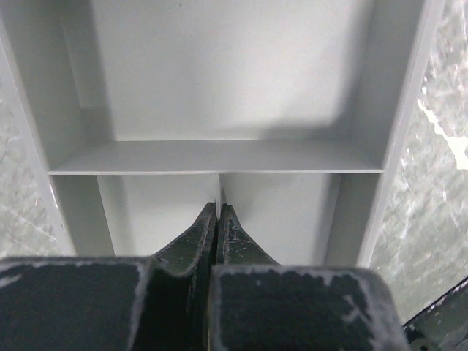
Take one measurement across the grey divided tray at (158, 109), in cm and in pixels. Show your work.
Actual size: about 15.1 cm
Edge pixels: (22, 133), (404, 133)
Size in the image = 404 - 22 = 382 px
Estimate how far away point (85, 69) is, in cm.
13.2
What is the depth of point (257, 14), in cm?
12.7
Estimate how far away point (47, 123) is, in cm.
11.5
